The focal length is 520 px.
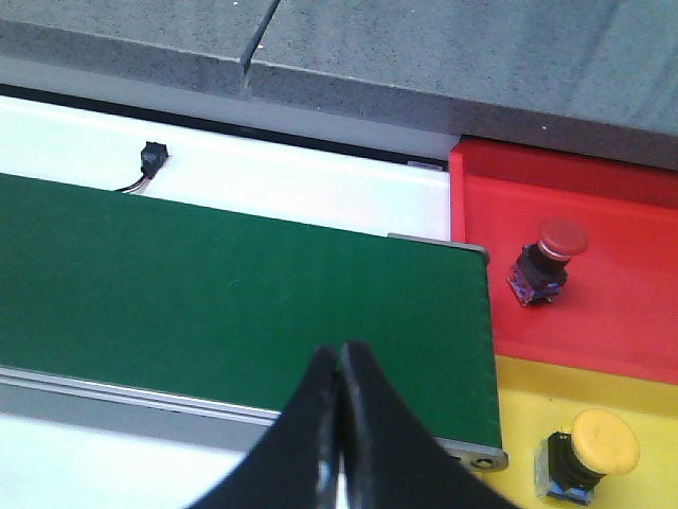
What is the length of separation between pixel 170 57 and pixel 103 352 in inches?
11.92

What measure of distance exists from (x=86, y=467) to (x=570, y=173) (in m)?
0.482

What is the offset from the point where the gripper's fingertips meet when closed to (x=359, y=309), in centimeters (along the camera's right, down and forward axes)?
(1.1, 1.1, 22.4)

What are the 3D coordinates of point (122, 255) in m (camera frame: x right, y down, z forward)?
(-0.148, 0.008, 0.352)

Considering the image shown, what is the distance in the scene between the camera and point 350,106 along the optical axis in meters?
0.500

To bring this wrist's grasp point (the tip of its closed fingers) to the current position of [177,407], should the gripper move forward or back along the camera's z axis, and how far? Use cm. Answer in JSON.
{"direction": "forward", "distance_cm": 17.8}

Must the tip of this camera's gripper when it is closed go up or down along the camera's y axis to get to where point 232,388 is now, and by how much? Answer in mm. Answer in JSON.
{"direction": "down", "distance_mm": 51}

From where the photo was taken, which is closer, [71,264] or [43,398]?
[43,398]

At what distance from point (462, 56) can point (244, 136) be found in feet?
0.784

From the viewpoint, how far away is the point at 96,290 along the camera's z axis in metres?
0.332

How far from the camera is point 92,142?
0.520m

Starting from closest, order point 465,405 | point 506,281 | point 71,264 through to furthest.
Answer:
point 465,405 → point 71,264 → point 506,281

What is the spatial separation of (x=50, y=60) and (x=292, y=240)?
0.341m

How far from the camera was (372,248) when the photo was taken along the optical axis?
0.375 m

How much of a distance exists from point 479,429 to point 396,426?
239mm

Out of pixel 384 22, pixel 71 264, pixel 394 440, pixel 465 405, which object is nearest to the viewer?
pixel 394 440

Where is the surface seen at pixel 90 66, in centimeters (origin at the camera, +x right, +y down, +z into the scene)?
(-24.7, -17.4, 51.4)

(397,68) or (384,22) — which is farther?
(384,22)

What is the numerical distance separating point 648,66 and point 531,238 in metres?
0.238

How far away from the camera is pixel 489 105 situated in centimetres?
47.6

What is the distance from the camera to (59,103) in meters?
0.559

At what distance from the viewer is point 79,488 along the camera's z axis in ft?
1.047

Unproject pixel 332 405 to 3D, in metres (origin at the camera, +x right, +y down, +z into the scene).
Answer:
(-0.002, 0.027, 0.087)

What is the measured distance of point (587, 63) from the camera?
54.1 centimetres

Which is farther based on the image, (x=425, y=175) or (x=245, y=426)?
(x=425, y=175)

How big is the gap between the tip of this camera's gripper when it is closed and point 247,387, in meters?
0.197

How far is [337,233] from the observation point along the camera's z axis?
38.1cm
